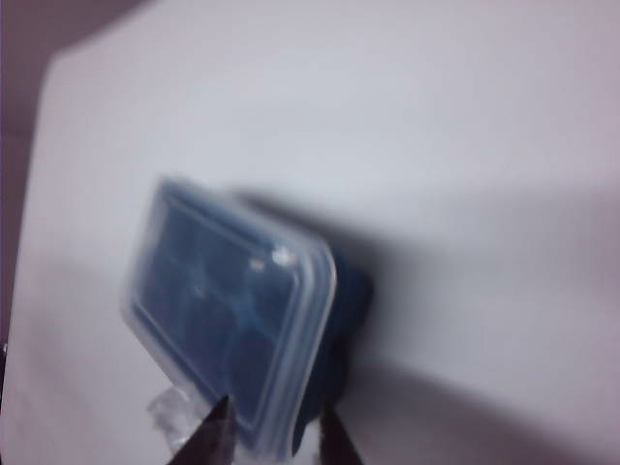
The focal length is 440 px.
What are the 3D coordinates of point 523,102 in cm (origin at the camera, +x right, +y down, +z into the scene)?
(5.9, -3.6, 12.5)

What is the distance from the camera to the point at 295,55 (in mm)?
203

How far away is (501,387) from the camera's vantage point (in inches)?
4.66

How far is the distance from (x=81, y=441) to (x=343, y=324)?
0.934ft

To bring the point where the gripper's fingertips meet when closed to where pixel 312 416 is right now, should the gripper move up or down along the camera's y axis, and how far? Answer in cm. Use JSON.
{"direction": "down", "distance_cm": 2.1}

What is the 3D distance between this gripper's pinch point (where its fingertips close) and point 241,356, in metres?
0.050

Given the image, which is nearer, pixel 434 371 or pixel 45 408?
pixel 434 371

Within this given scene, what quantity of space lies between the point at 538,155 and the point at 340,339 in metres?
0.089

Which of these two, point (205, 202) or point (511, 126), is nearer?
point (511, 126)

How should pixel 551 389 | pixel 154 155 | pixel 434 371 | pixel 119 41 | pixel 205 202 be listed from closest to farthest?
pixel 551 389 → pixel 434 371 → pixel 205 202 → pixel 154 155 → pixel 119 41

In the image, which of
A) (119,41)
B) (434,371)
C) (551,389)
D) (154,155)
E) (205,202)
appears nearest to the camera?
(551,389)

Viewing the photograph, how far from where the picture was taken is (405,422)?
0.138m

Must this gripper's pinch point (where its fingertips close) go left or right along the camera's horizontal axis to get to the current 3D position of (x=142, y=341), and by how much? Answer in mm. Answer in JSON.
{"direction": "left", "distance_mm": 68}

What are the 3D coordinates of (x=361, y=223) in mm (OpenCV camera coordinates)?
(17, -3, 161)

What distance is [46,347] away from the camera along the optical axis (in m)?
0.409

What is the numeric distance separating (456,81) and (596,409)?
99mm

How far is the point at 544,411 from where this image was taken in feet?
0.360

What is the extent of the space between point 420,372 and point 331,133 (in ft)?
0.320

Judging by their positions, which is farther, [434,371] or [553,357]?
[434,371]

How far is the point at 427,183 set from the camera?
0.144 m

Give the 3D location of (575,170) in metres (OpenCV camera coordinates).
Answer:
(0.066, -0.015, 0.113)

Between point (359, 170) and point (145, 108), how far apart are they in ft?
0.718

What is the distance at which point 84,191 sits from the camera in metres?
0.389

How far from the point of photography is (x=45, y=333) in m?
0.416

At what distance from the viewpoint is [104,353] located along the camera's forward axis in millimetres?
314

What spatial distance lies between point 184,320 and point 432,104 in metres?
0.122

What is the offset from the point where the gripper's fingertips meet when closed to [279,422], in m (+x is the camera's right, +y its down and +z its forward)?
(-0.002, 0.019, 0.034)
